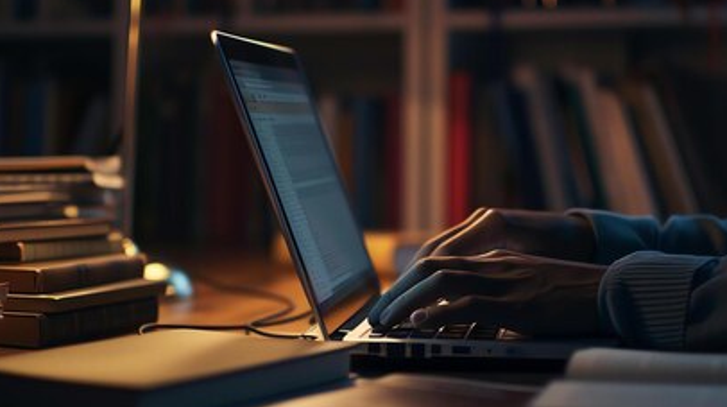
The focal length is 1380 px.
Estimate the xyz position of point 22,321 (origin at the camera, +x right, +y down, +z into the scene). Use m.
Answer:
(-0.28, 0.10, 1.14)

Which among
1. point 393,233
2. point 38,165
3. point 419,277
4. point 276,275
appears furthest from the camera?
point 393,233

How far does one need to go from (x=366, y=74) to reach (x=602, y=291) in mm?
1960

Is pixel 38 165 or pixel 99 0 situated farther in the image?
pixel 99 0

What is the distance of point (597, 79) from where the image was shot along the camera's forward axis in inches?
97.5

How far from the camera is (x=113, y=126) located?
2737 mm

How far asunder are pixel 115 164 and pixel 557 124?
0.94 metres

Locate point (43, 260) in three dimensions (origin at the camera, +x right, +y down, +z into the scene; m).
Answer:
(-0.28, 0.05, 1.20)

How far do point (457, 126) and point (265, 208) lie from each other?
0.41 meters

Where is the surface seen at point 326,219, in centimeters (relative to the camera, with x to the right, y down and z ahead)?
(-4, 2, 133)

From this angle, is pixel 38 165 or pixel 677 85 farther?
pixel 677 85

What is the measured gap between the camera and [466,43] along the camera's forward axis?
264 centimetres

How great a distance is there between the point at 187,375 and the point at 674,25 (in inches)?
72.3

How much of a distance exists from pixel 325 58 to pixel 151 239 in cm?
59

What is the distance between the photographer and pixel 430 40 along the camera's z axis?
8.32 ft

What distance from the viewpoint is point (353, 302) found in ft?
4.37

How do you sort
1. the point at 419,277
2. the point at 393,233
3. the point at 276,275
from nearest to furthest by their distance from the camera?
the point at 419,277 → the point at 276,275 → the point at 393,233

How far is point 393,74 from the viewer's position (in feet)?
9.72

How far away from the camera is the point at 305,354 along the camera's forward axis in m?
0.89

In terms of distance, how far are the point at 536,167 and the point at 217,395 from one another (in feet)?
5.50

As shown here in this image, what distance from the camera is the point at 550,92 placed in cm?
244

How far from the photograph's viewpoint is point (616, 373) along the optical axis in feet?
2.70

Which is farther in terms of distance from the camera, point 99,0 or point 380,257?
point 99,0
